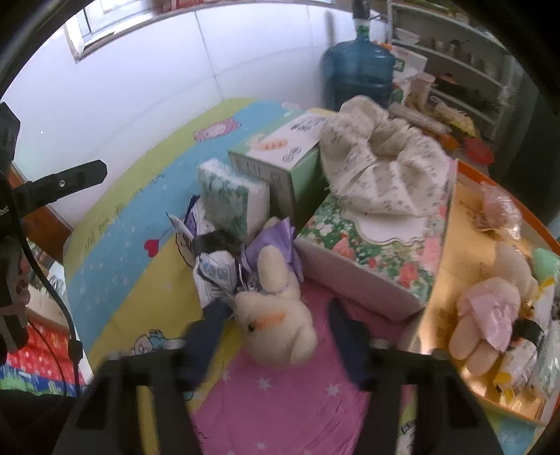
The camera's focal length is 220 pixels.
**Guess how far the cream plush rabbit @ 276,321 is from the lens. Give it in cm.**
9.9 cm

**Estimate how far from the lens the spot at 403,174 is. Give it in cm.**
10.4 cm

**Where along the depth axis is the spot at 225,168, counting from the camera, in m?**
0.168 m

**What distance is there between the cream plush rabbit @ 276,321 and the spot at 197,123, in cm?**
41.9 cm

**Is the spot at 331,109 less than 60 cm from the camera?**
no

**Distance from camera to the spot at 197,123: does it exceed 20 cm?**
yes

